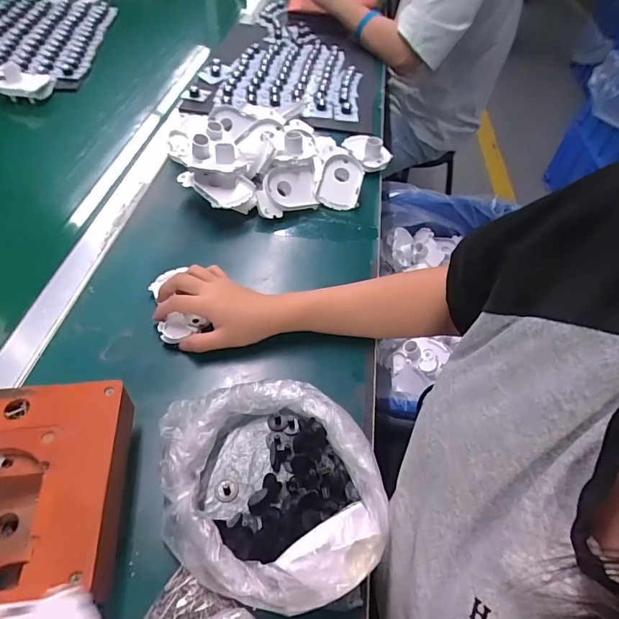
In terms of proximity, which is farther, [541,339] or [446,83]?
[446,83]

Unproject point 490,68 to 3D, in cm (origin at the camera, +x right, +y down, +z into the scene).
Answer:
(42.6, -56.7, 99.3)

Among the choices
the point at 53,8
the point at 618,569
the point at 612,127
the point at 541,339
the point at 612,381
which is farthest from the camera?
the point at 612,127

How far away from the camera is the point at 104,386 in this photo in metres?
0.344

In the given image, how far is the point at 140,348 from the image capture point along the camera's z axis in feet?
1.470

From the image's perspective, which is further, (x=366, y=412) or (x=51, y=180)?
(x=51, y=180)

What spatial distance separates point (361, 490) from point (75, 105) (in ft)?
2.705

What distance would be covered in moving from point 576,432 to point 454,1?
888 mm

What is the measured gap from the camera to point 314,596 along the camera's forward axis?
297mm

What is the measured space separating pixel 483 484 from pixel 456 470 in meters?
0.019

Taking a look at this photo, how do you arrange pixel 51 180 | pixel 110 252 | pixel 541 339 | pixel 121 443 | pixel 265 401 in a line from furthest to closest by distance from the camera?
pixel 51 180 → pixel 110 252 → pixel 265 401 → pixel 121 443 → pixel 541 339

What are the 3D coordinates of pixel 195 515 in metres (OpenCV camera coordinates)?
(-0.088, 0.159, 0.324)

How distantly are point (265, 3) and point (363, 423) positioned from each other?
109.9 cm

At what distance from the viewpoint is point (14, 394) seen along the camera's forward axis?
332mm

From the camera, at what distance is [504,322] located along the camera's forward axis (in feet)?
0.930

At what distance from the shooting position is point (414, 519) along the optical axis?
0.330 meters

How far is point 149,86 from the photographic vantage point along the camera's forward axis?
0.842 meters

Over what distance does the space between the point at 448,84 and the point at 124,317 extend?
991 millimetres

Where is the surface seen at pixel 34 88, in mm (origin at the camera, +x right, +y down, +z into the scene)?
(-464, -372, 711)

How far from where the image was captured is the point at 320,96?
79.3 cm

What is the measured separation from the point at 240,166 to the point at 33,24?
0.690 meters

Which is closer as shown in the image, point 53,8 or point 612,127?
point 53,8

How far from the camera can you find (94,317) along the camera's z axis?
0.458 meters
